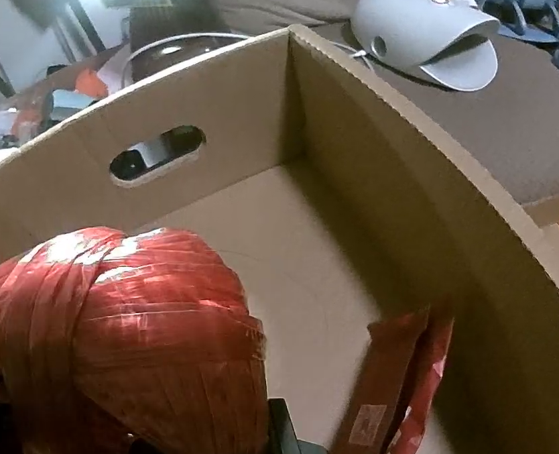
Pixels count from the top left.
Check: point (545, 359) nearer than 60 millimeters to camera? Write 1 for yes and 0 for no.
0
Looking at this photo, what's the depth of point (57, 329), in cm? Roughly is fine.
8 centimeters
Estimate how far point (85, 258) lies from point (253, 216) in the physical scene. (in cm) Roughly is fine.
21 centimeters
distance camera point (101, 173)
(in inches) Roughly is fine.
10 inches
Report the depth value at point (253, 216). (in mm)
295 millimeters
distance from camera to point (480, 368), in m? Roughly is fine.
0.17 meters
